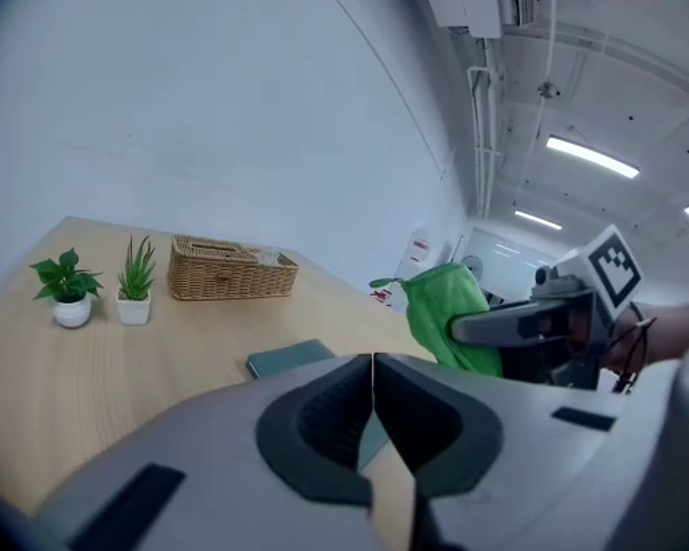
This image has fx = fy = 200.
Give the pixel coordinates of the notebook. (289,361)
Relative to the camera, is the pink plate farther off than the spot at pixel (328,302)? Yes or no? I'd need a view that shows the pink plate, and this one doesn't.
